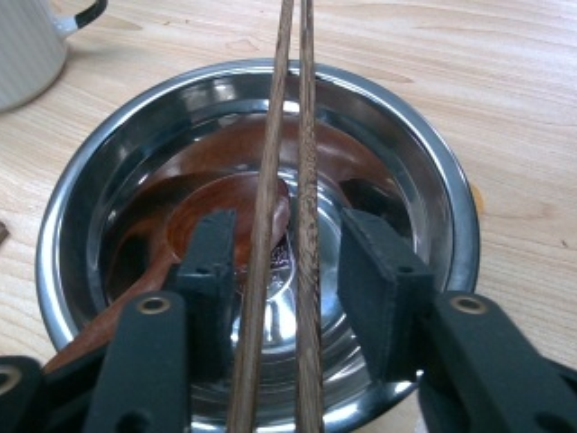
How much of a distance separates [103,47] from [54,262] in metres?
0.186

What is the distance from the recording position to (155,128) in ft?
0.502

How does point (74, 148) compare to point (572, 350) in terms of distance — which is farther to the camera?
point (74, 148)

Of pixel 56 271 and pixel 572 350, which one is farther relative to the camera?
pixel 572 350

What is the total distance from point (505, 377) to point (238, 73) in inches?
5.34

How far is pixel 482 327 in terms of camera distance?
2.59 inches

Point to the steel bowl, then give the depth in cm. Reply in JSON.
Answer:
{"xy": [424, 170], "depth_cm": 13.3}

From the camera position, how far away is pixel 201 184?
164mm

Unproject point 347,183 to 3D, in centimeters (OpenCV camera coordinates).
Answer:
(2.3, -1.3, 16.1)

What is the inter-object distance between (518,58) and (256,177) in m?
0.165

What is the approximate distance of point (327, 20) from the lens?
248 mm

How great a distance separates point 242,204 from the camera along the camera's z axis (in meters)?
0.160

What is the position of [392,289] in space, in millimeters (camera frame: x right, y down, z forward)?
(19, 13, 74)

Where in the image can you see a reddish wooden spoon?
(226,204)

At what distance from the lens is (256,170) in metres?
0.171

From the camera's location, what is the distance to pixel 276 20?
25.0 centimetres

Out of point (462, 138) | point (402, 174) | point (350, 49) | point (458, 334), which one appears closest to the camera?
point (458, 334)

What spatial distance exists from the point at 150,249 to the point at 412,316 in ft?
0.323

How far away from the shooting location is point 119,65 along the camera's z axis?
9.23 inches
